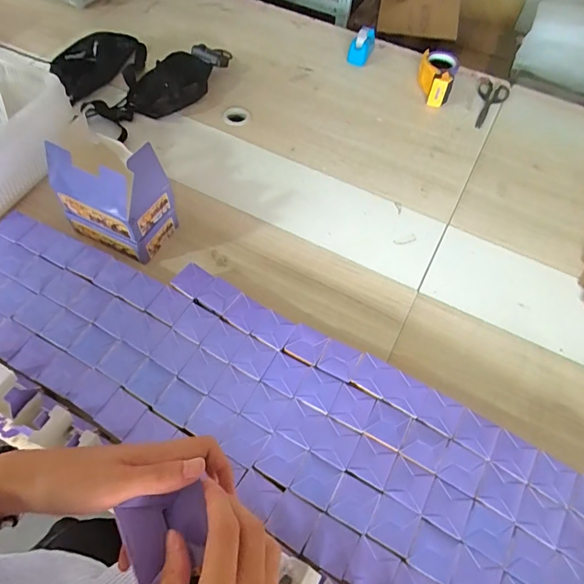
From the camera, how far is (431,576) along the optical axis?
1.845 feet

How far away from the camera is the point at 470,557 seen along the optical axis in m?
0.576

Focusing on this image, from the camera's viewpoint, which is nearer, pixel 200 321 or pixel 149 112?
pixel 200 321

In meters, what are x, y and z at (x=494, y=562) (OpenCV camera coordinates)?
(0.276, 0.368, 0.573)

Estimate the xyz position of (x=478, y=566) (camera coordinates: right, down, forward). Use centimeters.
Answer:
(25.2, 37.1, 57.1)

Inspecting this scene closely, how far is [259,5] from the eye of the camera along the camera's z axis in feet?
5.026

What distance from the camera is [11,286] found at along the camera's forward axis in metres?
0.770

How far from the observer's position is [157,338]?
729 mm

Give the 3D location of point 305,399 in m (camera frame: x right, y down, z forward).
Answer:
(0.022, 0.173, 0.677)

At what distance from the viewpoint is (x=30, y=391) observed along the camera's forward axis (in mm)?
651

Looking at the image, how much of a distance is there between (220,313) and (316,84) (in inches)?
36.65

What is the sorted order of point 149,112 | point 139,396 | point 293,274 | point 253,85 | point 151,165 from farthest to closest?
point 253,85 → point 149,112 → point 293,274 → point 151,165 → point 139,396

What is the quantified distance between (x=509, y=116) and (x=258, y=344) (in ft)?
3.242

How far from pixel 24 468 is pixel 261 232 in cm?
70.4

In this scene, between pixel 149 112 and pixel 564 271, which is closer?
pixel 564 271

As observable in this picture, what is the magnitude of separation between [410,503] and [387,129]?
94.7cm

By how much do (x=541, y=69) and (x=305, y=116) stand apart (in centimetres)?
116.3

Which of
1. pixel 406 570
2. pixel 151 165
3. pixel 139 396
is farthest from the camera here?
pixel 151 165

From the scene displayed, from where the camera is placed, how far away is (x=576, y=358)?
31.56 inches

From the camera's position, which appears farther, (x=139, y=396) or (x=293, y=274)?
(x=293, y=274)

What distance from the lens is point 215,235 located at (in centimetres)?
91.9

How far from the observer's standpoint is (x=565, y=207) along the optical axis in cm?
101.0

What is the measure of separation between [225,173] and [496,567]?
0.915m
